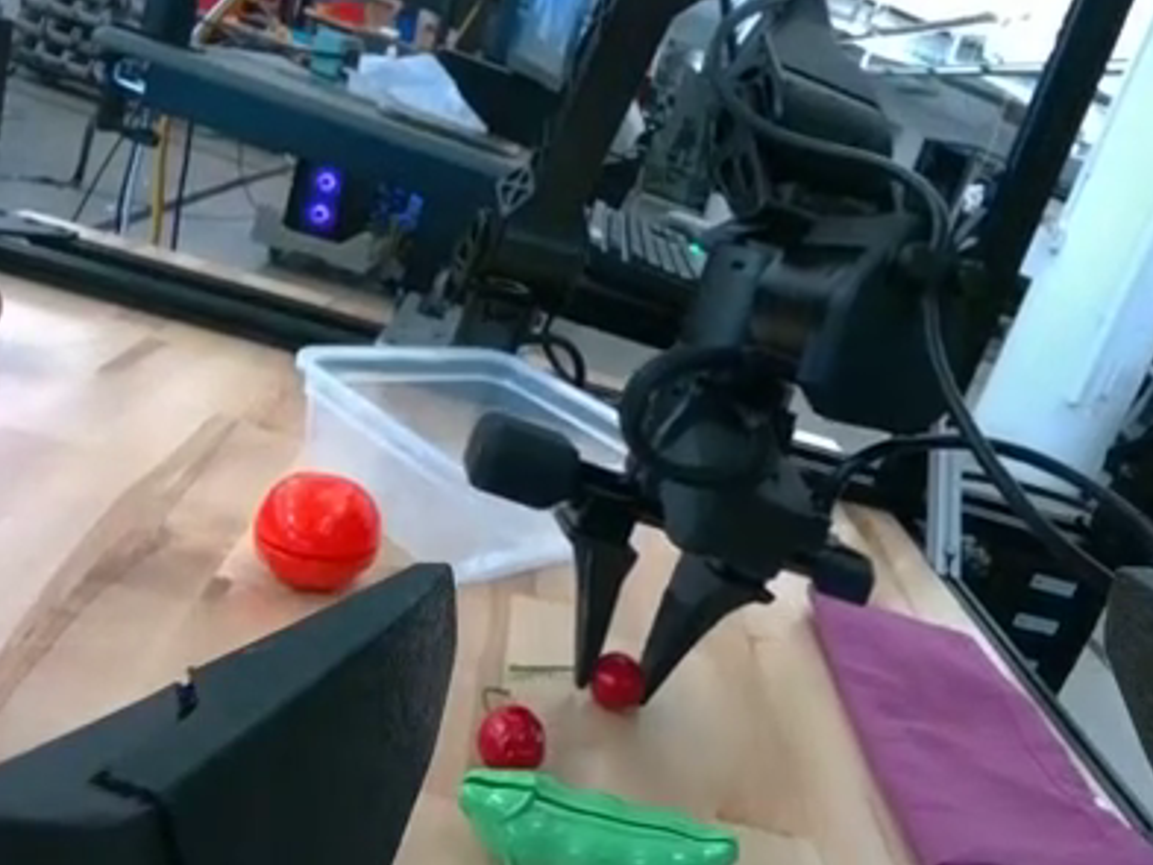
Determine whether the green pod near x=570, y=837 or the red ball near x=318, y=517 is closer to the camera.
The green pod, it seems.
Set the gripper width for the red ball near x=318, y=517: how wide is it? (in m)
Around 0.05m across.
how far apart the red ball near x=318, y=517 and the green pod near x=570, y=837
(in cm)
About 20cm.
